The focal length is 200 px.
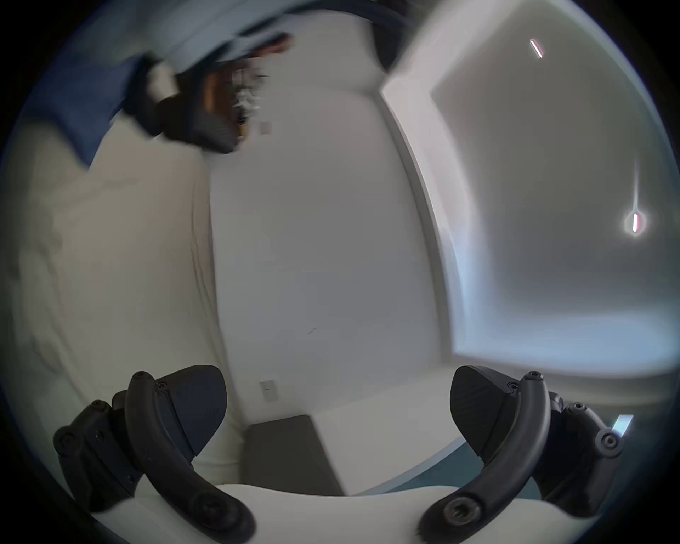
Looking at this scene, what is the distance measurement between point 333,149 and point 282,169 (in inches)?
21.20

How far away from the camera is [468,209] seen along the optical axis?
1615mm

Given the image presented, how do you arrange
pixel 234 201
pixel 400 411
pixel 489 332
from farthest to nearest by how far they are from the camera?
pixel 489 332 > pixel 234 201 > pixel 400 411

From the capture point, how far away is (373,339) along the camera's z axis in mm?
1565

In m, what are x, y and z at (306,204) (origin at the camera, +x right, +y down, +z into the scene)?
(-0.266, -0.538, 1.515)

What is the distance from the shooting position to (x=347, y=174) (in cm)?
166.6

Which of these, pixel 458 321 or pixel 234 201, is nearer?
pixel 234 201

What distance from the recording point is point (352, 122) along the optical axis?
177.2 cm

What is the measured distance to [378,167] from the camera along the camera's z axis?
1.785 meters

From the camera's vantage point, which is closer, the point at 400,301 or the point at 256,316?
the point at 256,316

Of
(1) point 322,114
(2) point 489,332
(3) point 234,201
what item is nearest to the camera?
(3) point 234,201

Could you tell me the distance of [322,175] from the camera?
5.204 feet

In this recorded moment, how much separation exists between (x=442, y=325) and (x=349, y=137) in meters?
2.087

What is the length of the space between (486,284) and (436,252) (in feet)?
1.876

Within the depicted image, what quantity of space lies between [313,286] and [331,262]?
0.223 metres

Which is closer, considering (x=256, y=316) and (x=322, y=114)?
(x=256, y=316)

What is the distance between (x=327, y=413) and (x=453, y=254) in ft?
6.133

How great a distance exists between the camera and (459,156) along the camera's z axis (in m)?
1.528

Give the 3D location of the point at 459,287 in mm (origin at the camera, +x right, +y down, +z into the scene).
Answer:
(1205, 153, 1805)

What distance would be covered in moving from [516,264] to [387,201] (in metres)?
1.276

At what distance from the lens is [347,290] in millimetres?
1545

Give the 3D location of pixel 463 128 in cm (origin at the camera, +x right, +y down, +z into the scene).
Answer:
(118.2, -138.4, 135.6)

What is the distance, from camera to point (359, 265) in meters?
1.598
